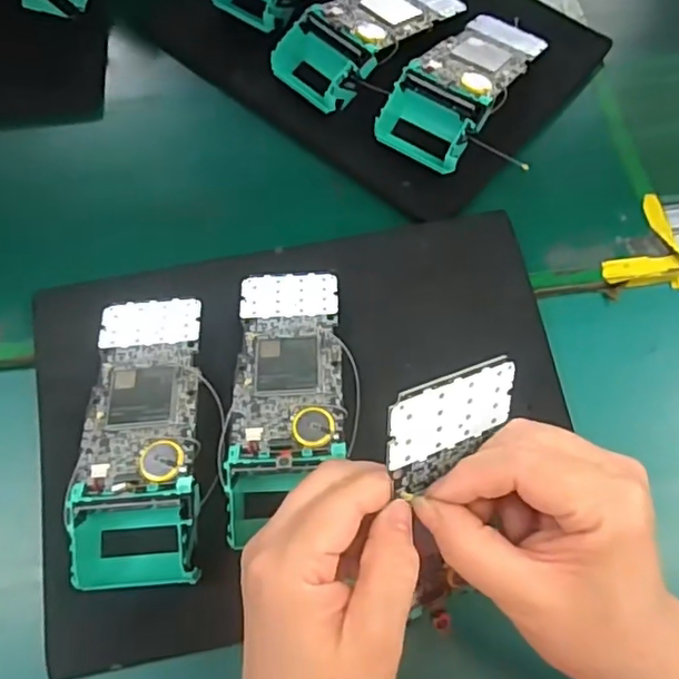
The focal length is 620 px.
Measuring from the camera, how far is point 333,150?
0.488m

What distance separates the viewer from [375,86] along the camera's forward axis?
484 mm

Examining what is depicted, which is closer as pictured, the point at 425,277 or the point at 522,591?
the point at 522,591

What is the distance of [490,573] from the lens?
246 mm

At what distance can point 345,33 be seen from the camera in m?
0.471

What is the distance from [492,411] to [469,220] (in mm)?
221

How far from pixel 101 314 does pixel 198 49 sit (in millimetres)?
271

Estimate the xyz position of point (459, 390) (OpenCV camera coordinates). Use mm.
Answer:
(50, 21, 256)

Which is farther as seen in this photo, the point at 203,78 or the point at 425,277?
the point at 203,78

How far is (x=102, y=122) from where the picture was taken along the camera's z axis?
1.715ft

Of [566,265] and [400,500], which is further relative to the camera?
[566,265]

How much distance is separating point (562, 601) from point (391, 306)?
0.787 ft

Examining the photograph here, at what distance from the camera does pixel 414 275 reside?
0.445 metres

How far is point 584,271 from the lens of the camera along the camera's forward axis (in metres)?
0.448

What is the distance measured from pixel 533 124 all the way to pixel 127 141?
33.6 cm

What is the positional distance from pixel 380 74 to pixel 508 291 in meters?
0.203

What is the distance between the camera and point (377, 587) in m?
0.244

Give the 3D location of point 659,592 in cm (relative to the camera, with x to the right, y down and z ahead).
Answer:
(12.3, 9.7, 23.9)

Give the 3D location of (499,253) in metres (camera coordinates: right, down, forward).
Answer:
(0.117, -0.064, 0.446)

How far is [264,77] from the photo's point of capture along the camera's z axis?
1.709ft

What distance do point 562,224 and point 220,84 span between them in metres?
0.308

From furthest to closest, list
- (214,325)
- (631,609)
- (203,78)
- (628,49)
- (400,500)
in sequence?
(628,49)
(203,78)
(214,325)
(400,500)
(631,609)

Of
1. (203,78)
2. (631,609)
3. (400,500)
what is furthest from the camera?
(203,78)
